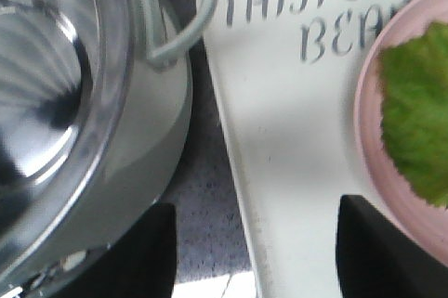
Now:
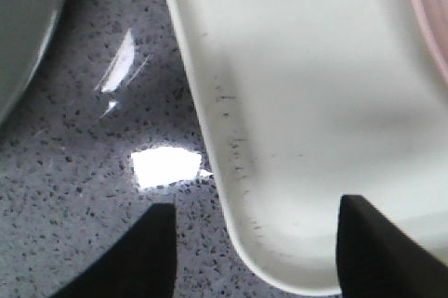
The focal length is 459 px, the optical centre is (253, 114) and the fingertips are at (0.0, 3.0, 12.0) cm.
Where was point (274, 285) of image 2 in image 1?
out of view
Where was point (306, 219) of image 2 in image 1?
out of view
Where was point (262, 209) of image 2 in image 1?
[281, 295]
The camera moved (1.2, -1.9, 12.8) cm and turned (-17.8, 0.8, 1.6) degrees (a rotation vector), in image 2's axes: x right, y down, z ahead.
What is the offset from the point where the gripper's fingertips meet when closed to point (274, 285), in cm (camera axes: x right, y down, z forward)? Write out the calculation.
Same point in image 1: out of view, so can't triangulate
Estimated depth: about 18.1 cm
Right of the camera = (x - centre x) * depth / focal length = (274 - 253) * 18.1 / 459 = 0.8 cm
Down from the camera = (y - centre y) * depth / focal length = (285 - 114) * 18.1 / 459 = 6.7 cm
From the fingertips = (right, down, depth) - fingertips = (0.8, 6.7, 18.1) - (0.0, 3.0, 12.0) = (0.8, 3.7, 6.1) cm
Between the fingers? no
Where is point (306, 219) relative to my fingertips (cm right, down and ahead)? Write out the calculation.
Same point in image 1: out of view, so can't triangulate
Estimated depth: about 18.5 cm
Right of the camera = (x - centre x) * depth / focal length = (306 - 253) * 18.5 / 459 = 2.1 cm
Down from the camera = (y - centre y) * depth / focal length = (219 - 114) * 18.5 / 459 = 4.2 cm
From the fingertips = (right, down, depth) - fingertips = (2.1, 4.2, 18.5) - (0.0, 3.0, 12.0) = (2.1, 1.2, 6.5) cm
Between the fingers? no
